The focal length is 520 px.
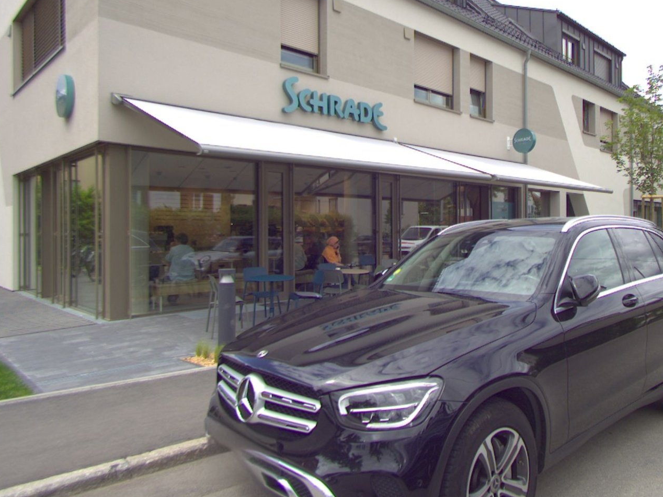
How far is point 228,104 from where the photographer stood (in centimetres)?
939

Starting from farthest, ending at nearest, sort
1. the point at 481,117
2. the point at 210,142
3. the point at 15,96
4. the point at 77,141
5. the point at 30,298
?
the point at 481,117 → the point at 15,96 → the point at 30,298 → the point at 77,141 → the point at 210,142

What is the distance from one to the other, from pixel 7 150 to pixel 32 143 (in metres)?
2.65

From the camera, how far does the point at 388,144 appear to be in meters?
10.4

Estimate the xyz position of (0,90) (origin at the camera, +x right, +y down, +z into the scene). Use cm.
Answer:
(-841, -393, 1420)

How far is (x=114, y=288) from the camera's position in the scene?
28.0ft

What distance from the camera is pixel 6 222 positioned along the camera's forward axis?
13.7 meters

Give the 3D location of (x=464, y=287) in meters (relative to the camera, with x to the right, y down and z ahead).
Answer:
(1.22, 0.35, 4.66)

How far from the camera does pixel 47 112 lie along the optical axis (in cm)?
1044

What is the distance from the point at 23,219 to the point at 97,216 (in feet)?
19.2

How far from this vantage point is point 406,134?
1229 centimetres

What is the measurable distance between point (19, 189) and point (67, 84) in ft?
17.3

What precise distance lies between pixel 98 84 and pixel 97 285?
9.68ft

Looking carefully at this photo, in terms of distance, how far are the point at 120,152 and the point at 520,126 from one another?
11.8 meters

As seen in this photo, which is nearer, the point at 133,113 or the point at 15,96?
the point at 133,113

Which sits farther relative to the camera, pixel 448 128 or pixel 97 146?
pixel 448 128

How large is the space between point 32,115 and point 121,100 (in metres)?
4.66

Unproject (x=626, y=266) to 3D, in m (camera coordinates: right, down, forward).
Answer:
(2.09, 0.13, 3.47)

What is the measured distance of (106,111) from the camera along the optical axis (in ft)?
26.8

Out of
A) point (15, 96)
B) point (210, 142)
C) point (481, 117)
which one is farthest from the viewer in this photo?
point (481, 117)

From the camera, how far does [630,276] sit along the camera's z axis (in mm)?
3420

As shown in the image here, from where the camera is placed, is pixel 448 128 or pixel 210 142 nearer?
pixel 210 142

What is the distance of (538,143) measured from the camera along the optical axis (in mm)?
16316
